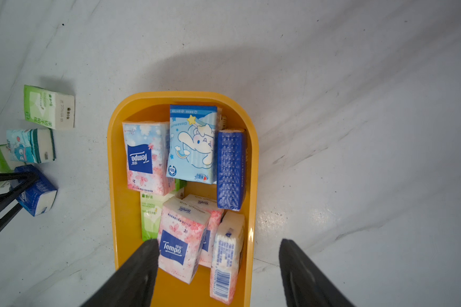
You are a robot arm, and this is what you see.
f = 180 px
Q1. If the dark blue packet at <36, 193> switched sides relative to the gripper, would it end up on the camera's left?
A1. no

Q2. If you stood opposite the camera facing the lens, which side is the dark blue packet at <36, 193> on, right or left?
A2. right

